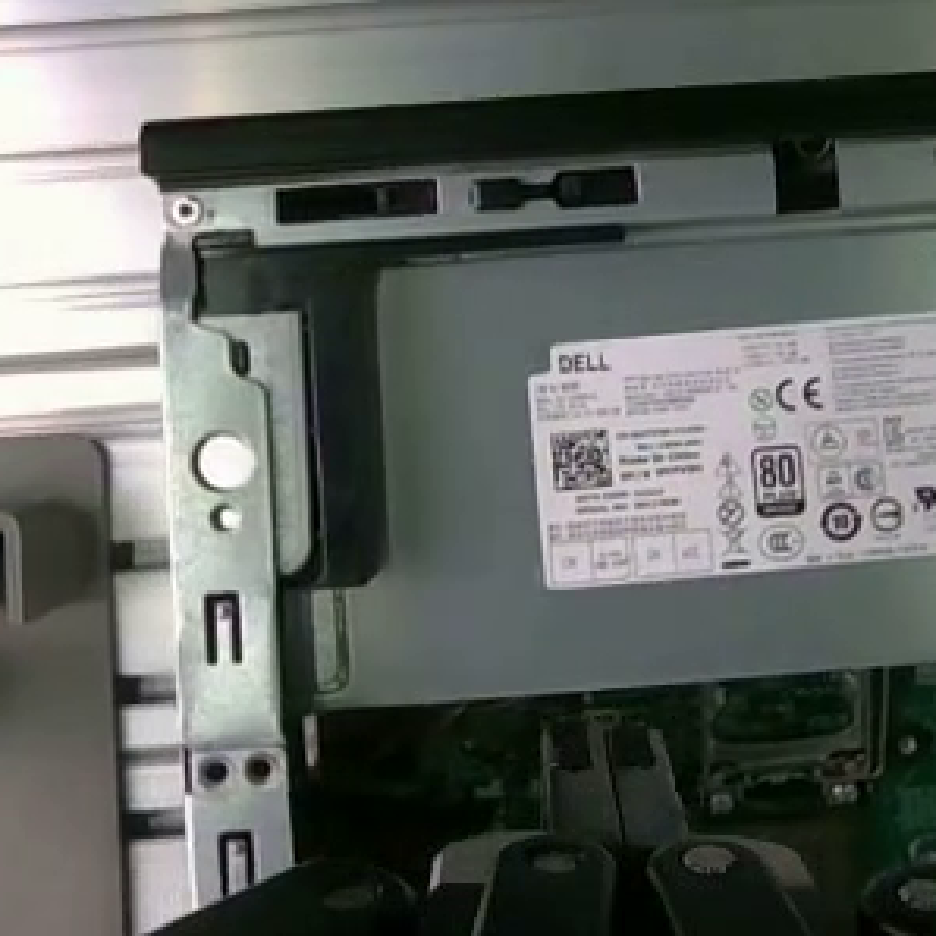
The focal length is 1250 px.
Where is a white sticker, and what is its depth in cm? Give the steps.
Position in the image: (771, 447)
Endpoints: (744, 332), (765, 569)
Size in the image = √((765 − 744)² + (569 − 332)²) = 238 px
Physical size ≈ 4.2 cm
Depth = focal length × physical size ÷ size in the image = 1250 × 4.2 ÷ 238 = 22.1 cm
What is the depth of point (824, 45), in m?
0.384
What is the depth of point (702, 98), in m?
0.209
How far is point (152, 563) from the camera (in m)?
0.370
